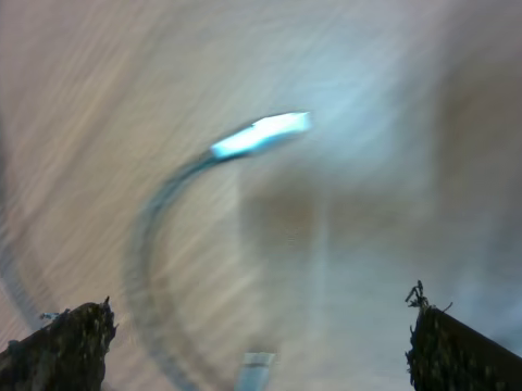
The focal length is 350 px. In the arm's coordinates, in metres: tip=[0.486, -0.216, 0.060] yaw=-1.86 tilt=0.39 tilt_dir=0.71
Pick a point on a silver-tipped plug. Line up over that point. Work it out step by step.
Silver-tipped plug: at (276, 128)
Spot straight below the gripper: (313, 245)
Error right in the picture: about -0.018 m
Error up in the picture: about 0.049 m
Picture right, in the arm's axes = (cos(yaw), sin(yaw)) = (cos(-1.86), sin(-1.86)) = (-0.285, -0.958)
Picture up, in the arm's axes = (-sin(yaw), cos(yaw)) = (0.958, -0.285)
Move = error right * picture right + error up * picture up = -0.018 * (-0.285, -0.958) + 0.049 * (0.958, -0.285) = (0.052, 0.003) m
New position = tip + move = (0.486, -0.216) + (0.052, 0.003) = (0.538, -0.213) m
Distance to move = sqrt(0.052^2 + 0.003^2) = 0.052 m
Lined up already (within 0.02 m)? 0.052 >= 0.02, so no
